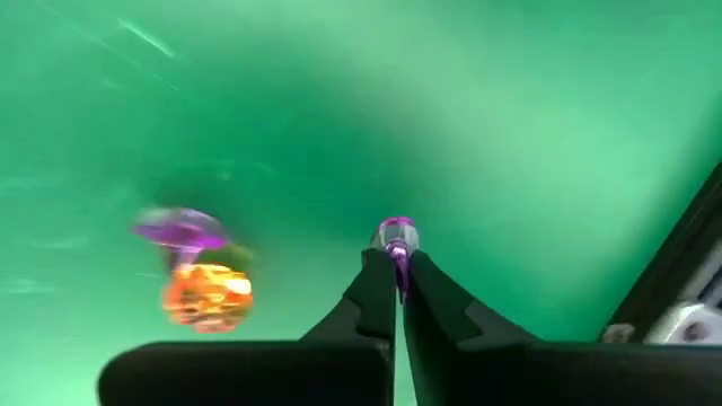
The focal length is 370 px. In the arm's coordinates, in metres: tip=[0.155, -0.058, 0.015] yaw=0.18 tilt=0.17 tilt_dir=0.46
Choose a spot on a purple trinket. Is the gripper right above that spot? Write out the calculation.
Purple trinket: pixel (395, 238)
Where the gripper would land: (390, 246)
Error right in the picture ~ -0.002 m
Error up in the picture ~ 0.008 m
Picture right, in the arm's axes = (cos(yaw), sin(yaw)) = (cos(0.18), sin(0.18)) = (0.984, 0.179)
Picture up, in the arm's axes = (-sin(yaw), cos(yaw)) = (-0.179, 0.984)
Move = error right * picture right + error up * picture up = -0.002 * (0.984, 0.179) + 0.008 * (-0.179, 0.984) = (-0.003, 0.008) m
Goal = tip + move = (0.155, -0.058) + (-0.003, 0.008) = (0.152, -0.050) m
Length of the move = sqrt((-0.003)**2 + 0.008**2) = 0.009 m
Lined up (within 0.02 m)? 0.009 < 0.02, so yes
